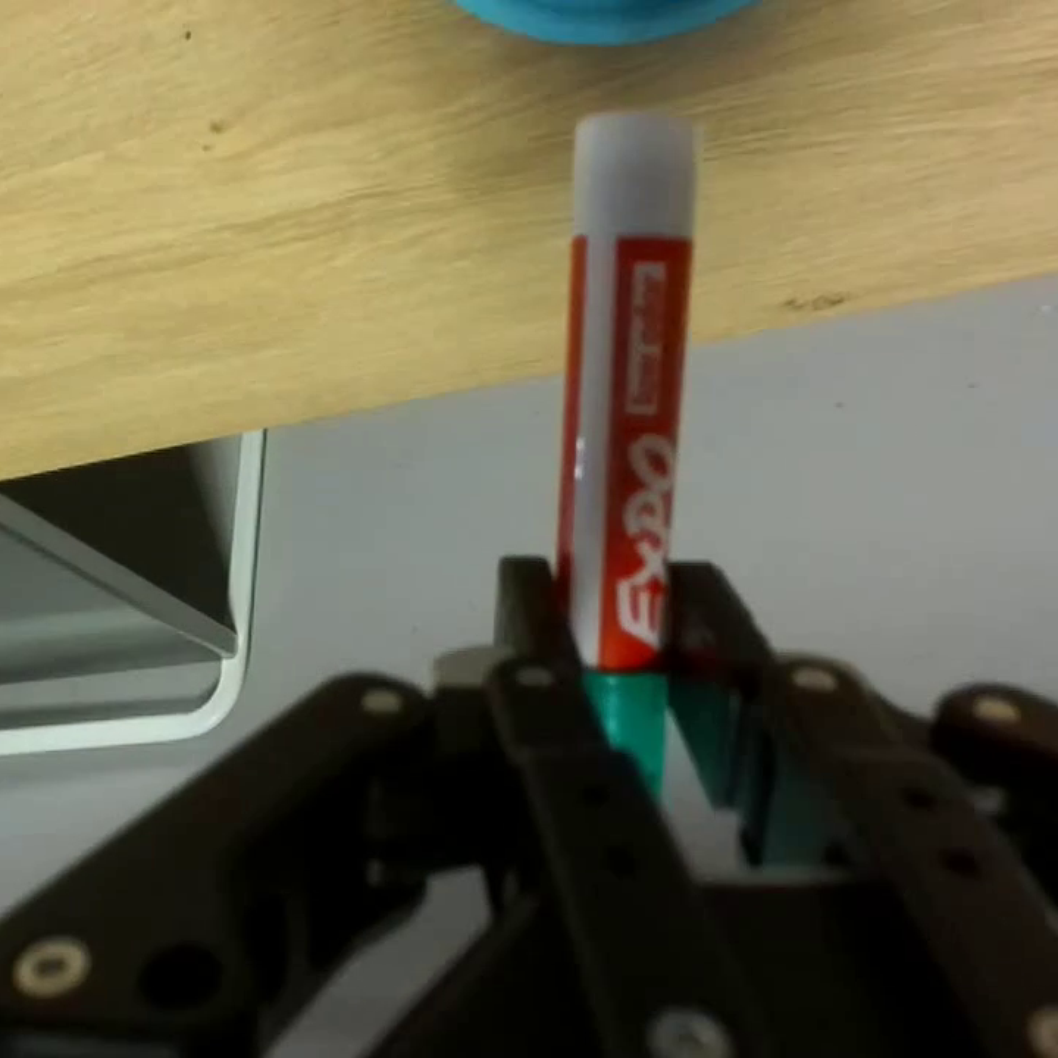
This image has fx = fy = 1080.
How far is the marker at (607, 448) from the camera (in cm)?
15.6
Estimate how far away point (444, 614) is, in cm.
79.7
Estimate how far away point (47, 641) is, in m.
0.875
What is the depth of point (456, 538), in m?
0.815
